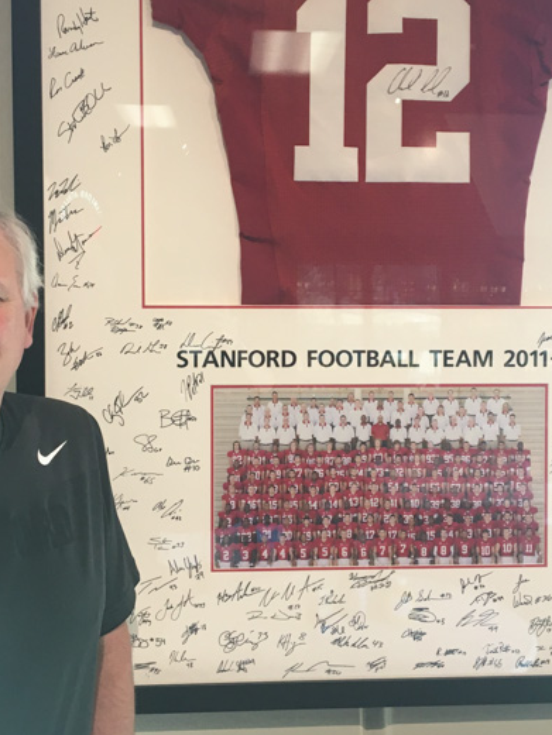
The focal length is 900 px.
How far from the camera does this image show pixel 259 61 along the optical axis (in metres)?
1.41

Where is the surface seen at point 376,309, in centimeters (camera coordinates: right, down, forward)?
(16, -9, 145)

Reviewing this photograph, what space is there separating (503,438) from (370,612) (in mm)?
359

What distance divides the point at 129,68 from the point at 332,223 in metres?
0.40

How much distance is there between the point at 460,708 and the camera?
60.1 inches

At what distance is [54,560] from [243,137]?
2.31ft

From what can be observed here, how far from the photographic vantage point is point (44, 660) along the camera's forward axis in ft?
3.65

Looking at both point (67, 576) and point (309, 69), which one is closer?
point (67, 576)

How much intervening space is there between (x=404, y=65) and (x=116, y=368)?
0.67 m

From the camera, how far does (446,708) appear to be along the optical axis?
60.0 inches

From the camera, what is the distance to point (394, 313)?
1.45 m

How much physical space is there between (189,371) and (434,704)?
0.68 meters

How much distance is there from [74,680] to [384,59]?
102 cm

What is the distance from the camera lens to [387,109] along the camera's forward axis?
4.69ft

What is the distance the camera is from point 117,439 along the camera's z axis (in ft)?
4.72

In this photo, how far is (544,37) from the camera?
144 cm

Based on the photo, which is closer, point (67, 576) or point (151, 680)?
point (67, 576)

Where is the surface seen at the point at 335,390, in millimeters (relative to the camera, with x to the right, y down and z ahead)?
(96, 36, 1452)

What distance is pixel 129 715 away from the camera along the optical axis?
1.26 metres

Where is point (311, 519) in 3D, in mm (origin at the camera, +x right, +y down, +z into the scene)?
(57, 245, 1460)
